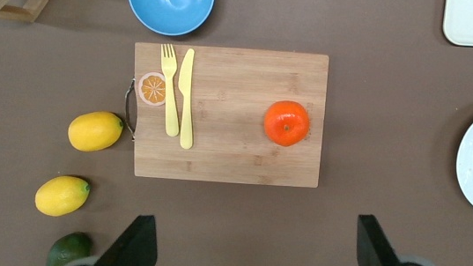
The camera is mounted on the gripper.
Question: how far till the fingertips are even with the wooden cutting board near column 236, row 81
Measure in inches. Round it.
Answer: roughly 17 in

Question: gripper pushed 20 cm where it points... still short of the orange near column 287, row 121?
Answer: yes

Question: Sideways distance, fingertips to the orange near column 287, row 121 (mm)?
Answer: 22 mm right

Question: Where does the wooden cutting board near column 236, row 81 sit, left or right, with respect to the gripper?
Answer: left

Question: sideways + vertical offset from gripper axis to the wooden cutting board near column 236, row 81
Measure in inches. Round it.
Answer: 3 in left / 2 in up

